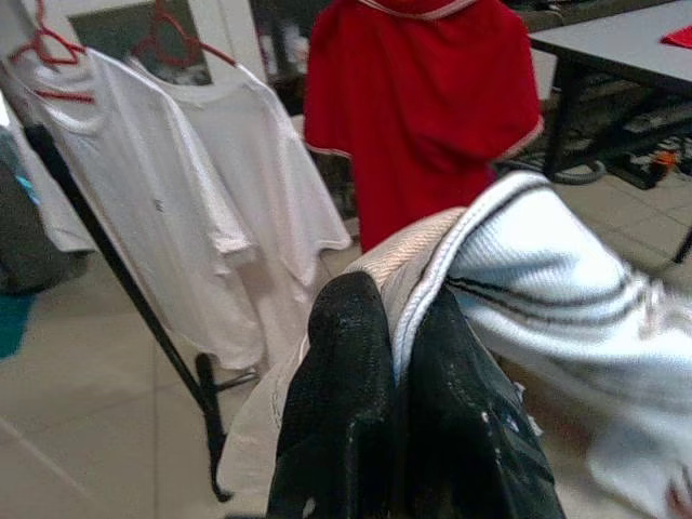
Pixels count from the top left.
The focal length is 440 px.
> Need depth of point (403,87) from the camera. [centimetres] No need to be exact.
70 centimetres
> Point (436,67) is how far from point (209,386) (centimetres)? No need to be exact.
85 centimetres
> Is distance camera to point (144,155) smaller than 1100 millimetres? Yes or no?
yes
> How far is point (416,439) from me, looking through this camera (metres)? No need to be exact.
0.06 metres
